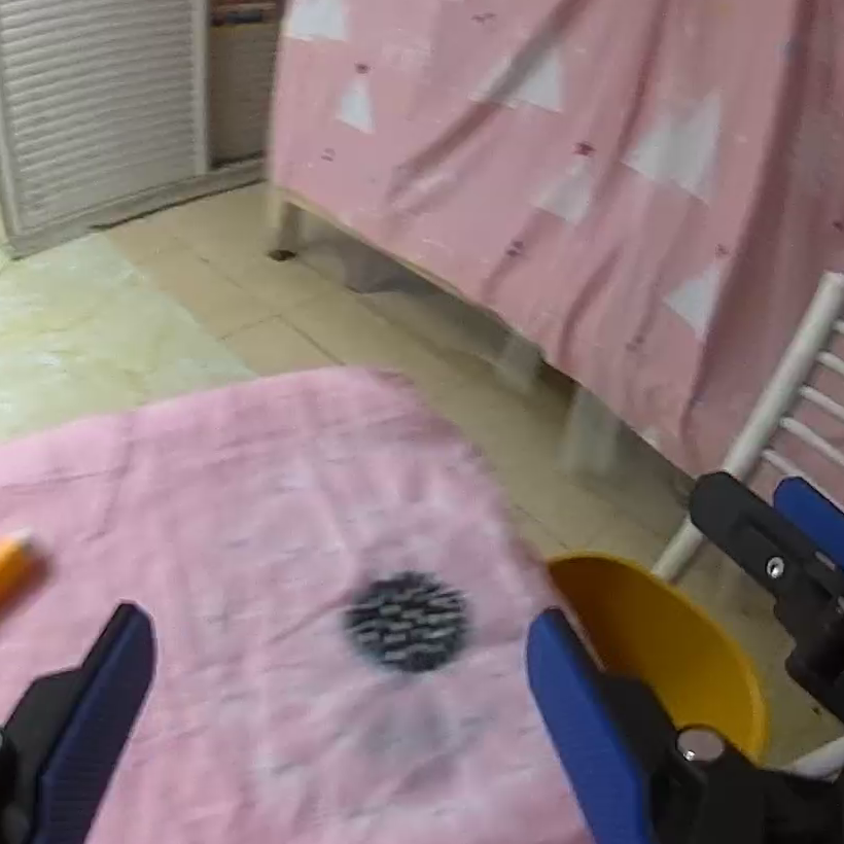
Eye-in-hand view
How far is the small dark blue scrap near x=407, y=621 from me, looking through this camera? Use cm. 26.9 centimetres
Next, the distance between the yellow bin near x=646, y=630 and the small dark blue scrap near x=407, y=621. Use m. 0.283 metres
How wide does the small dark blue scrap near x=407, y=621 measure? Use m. 0.051 metres
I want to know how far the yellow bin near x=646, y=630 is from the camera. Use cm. 44.5 centimetres
